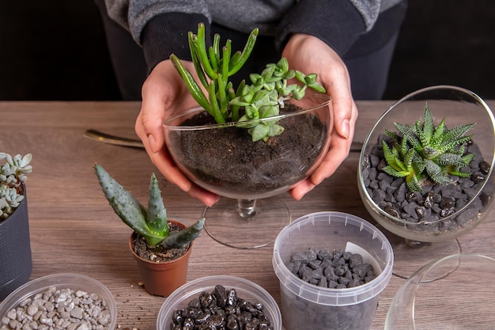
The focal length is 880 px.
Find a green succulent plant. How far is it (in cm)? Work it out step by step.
Pixel: (243, 94)
Edge pixels: (171, 55), (323, 91)
Apparent size = √((323 − 171)² + (91 − 55)²) = 156 px
Real size ≈ 15.4 cm
Distance = focal length × real size / apparent size = 880 × 15.4 / 156 = 86.9 cm
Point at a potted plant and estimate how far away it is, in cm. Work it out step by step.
Pixel: (247, 130)
Edge pixels: (202, 24), (273, 239)
Apparent size = √((273 − 202)² + (239 − 24)²) = 226 px
Real size ≈ 22.8 cm
Distance = focal length × real size / apparent size = 880 × 22.8 / 226 = 88.8 cm
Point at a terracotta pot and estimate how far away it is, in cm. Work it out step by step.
Pixel: (162, 271)
Edge pixels: (129, 247), (185, 281)
Apparent size = √((185 − 129)² + (281 − 247)²) = 66 px
Real size ≈ 6.6 cm
Distance = focal length × real size / apparent size = 880 × 6.6 / 66 = 88.0 cm
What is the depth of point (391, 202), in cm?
91.3
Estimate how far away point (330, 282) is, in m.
0.844
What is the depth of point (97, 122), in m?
1.157
